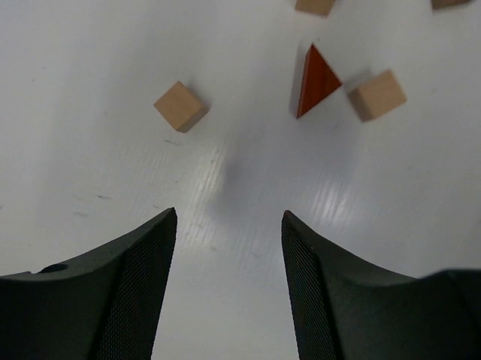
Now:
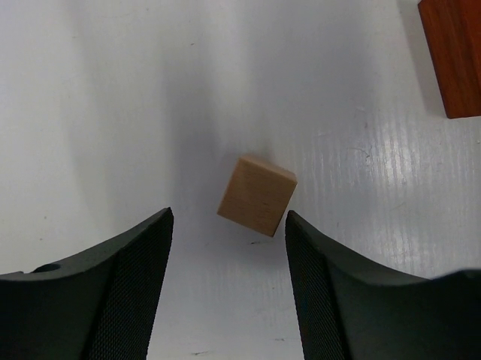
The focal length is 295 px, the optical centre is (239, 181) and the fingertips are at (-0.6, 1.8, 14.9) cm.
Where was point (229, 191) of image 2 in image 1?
[165, 96]
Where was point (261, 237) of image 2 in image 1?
[172, 134]
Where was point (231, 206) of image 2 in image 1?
[163, 105]
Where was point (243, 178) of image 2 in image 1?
[176, 92]
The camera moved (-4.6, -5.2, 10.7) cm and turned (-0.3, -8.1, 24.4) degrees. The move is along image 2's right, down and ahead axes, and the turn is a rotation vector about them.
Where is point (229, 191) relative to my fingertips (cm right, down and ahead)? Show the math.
Match in image 1: (165, 96)
Lens distortion: small
With the camera's turn undone = (165, 96) rotated by (0.3, 8.1, -24.4) degrees = (179, 126)
Disparity in y = 126 − 191 = -65 px
Pixels from centre = 126 − 181 = -55 px
Depth = (focal length × move down − pixels from centre × move ahead) ÷ disparity = (295 × (-5.2) − (-55) × 10.7) ÷ (-65) = (-1534 − (-588.5)) ÷ (-65) = -945.5 ÷ (-65) = 14.5 cm
Right of the camera = (x − centre x) × depth ÷ focal length = (229 − 239) × 14.5 ÷ 295 = -0.5 cm
Down from the camera = (y − centre y) × depth ÷ focal length = (191 − 181) × 14.5 ÷ 295 = 0.5 cm
From the fingertips = (right, down, depth) − fingertips = (-0.5, 0.5, 14.5) − (-0.6, 1.8, 14.9) = (0.1, -1.3, -0.4) cm
If I closed now, would that point be between the fingertips? maybe
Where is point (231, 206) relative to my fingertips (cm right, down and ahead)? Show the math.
Match in image 1: (163, 105)
Lens distortion: small
With the camera's turn undone = (163, 105) rotated by (0.3, 8.1, -24.4) degrees = (181, 134)
Disparity in y = 134 − 206 = -72 px
Pixels from centre = 134 − 181 = -47 px
Depth = (focal length × move down − pixels from centre × move ahead) ÷ disparity = (295 × (-5.2) − (-47) × 10.7) ÷ (-72) = (-1534 − (-502.9)) ÷ (-72) = -1031.1 ÷ (-72) = 14.3 cm
Right of the camera = (x − centre x) × depth ÷ focal length = (231 − 239) × 14.3 ÷ 295 = -0.4 cm
Down from the camera = (y − centre y) × depth ÷ focal length = (206 − 181) × 14.3 ÷ 295 = 1.2 cm
From the fingertips = (right, down, depth) − fingertips = (-0.4, 1.2, 14.3) − (-0.6, 1.8, 14.9) = (0.2, -0.6, -0.6) cm
If I closed now, would that point be between the fingertips? yes
